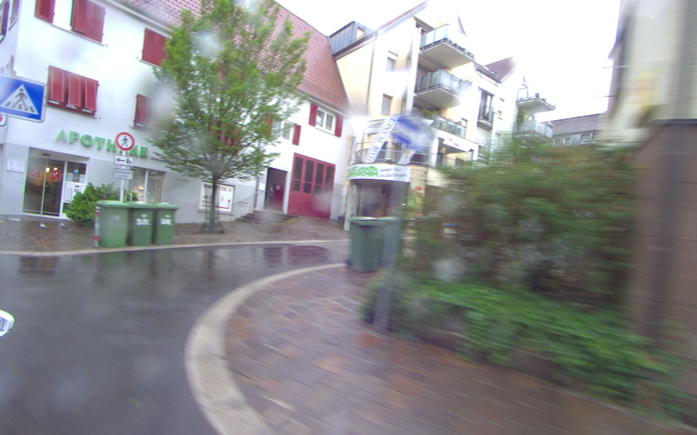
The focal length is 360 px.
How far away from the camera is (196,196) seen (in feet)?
53.5

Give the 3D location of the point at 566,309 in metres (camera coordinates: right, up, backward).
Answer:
(2.31, -0.84, -3.82)

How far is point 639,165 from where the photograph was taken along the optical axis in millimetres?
3987

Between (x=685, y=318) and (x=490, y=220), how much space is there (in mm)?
1982

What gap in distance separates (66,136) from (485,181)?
14461 mm

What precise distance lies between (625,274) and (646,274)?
0.41 meters

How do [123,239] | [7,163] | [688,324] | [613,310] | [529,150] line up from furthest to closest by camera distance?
[7,163]
[123,239]
[529,150]
[613,310]
[688,324]

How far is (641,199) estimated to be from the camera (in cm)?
374

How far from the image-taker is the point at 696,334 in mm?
3134

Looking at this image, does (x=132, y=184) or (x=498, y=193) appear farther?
(x=132, y=184)

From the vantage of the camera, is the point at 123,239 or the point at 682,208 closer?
the point at 682,208

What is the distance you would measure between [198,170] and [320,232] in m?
5.41

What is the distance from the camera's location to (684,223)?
3.20 meters

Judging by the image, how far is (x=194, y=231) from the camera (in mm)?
14135

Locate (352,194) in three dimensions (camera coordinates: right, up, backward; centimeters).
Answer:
(12, 170, -1923)

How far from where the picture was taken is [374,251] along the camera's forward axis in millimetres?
7242

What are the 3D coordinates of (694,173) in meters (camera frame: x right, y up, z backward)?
(3.06, 0.46, -3.18)

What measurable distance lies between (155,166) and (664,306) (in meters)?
16.2

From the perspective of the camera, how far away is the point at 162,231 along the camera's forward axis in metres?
9.31

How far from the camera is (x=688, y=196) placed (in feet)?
10.5

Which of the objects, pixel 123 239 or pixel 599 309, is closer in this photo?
pixel 599 309

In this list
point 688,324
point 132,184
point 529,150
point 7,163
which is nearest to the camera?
point 688,324

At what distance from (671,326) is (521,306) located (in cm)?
121
